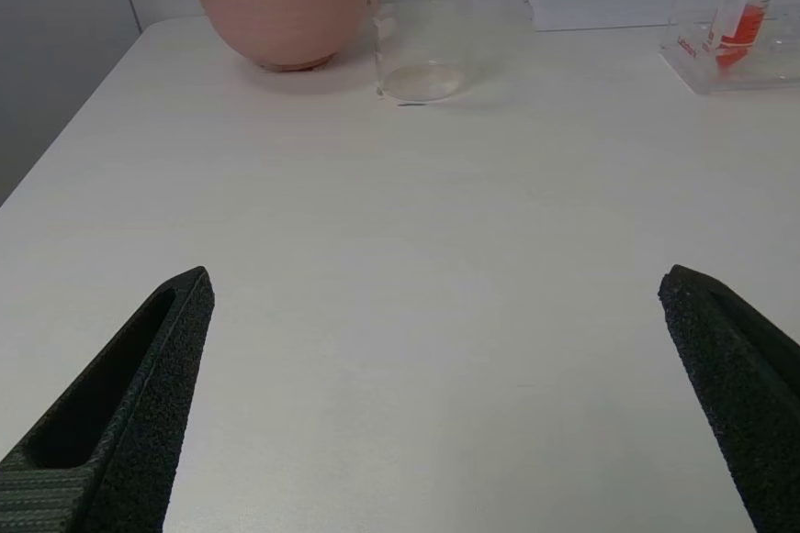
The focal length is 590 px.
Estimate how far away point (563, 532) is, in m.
0.215
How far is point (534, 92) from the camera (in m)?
0.451
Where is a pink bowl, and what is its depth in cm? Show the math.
Position in the image: (287, 19)
Opposite edges: (212, 23), (360, 23)
Apparent size = 360 - 212 = 148 px
True size ≈ 11.9 cm
Distance = focal length × true size / apparent size = 590 × 11.9 / 148 = 47.4 cm
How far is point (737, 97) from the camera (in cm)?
42.6
